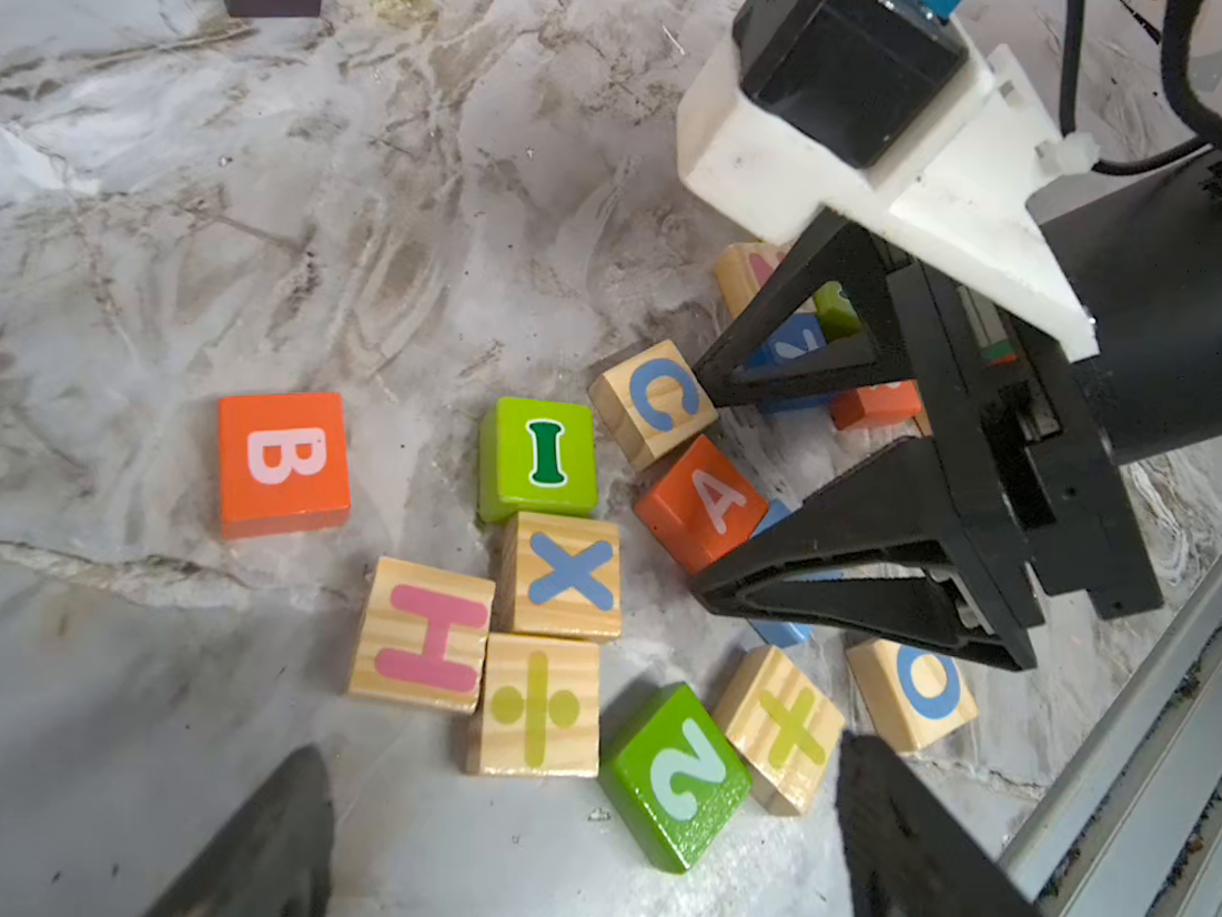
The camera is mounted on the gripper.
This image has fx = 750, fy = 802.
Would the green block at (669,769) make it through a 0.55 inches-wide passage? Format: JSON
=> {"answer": false}
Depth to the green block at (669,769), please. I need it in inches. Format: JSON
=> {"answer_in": 7}
